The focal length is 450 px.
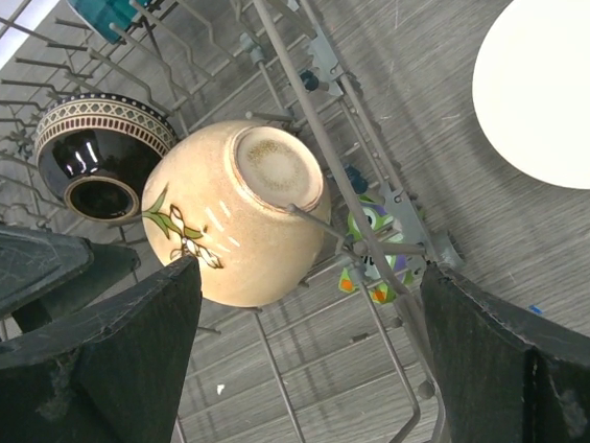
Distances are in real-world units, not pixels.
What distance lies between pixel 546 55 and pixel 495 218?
0.333ft

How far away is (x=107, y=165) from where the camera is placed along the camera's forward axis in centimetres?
33.6

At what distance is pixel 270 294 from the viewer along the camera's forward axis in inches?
10.34

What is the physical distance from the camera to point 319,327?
0.34m

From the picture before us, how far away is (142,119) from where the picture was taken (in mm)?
354

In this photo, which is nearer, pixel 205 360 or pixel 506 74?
pixel 506 74

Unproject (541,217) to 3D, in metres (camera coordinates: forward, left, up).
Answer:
(0.270, -0.152, 0.002)

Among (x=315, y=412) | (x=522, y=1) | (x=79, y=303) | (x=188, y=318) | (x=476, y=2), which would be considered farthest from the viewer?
(x=315, y=412)

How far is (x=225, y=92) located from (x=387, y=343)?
0.26 m

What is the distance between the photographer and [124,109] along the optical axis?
0.35 m

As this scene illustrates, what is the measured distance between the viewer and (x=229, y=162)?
237 mm

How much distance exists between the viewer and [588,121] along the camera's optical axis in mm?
219

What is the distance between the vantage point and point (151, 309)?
10.8cm

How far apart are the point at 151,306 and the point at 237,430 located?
0.31 meters

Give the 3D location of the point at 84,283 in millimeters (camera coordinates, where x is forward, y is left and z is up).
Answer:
(266, 121, -36)

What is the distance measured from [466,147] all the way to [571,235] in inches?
3.35

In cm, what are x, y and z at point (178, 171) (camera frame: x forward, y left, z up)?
(24.5, 6.2, 2.7)

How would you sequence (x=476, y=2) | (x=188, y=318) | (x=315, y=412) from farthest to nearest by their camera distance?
1. (x=315, y=412)
2. (x=476, y=2)
3. (x=188, y=318)

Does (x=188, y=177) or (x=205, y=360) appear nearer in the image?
(x=188, y=177)

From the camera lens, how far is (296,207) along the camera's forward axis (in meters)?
0.23

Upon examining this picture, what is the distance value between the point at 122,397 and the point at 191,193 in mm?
154

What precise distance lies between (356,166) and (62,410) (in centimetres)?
28.8

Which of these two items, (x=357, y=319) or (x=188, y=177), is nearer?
(x=188, y=177)
